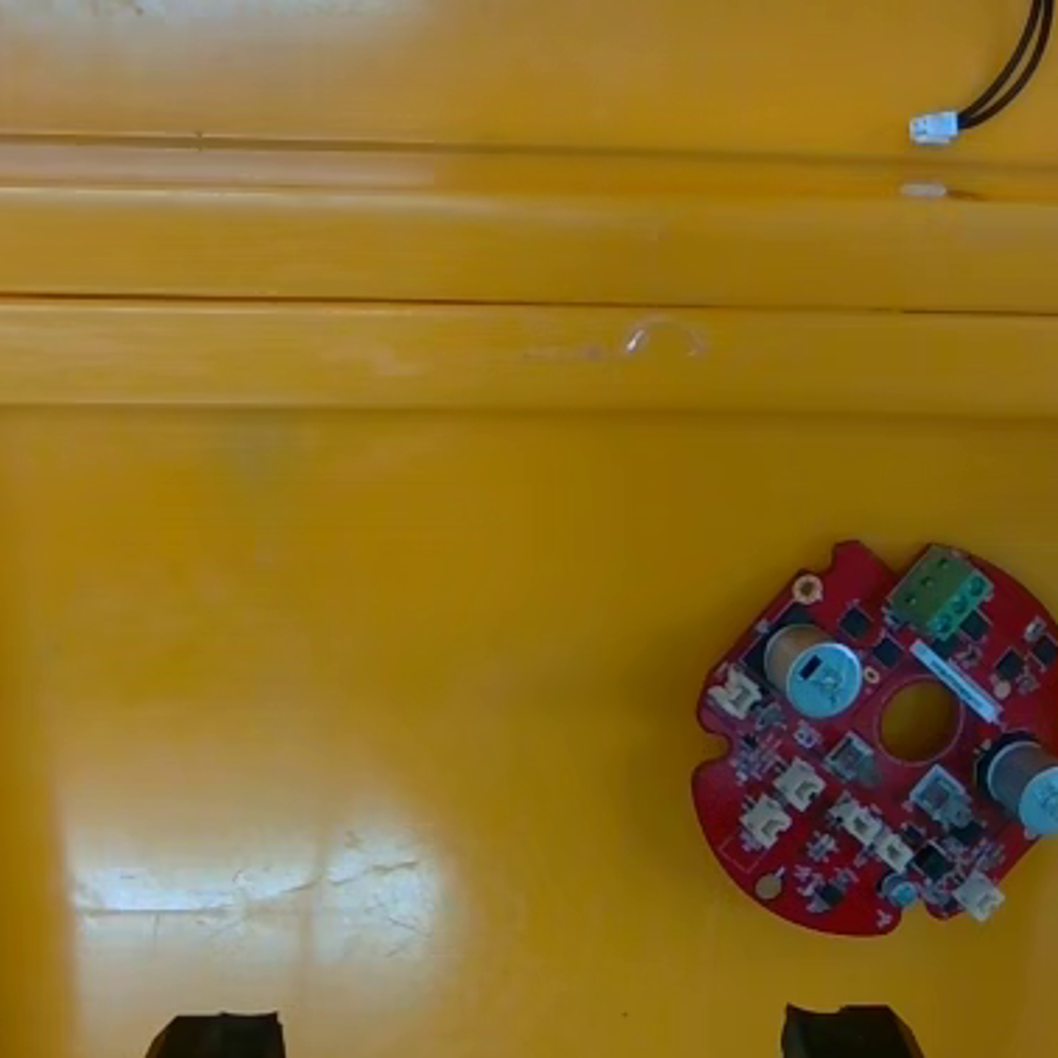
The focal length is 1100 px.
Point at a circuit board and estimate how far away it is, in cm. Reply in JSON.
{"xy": [821, 818], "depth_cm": 24.3}
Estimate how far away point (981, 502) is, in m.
0.235
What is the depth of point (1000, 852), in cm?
25.2
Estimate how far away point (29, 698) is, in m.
0.241
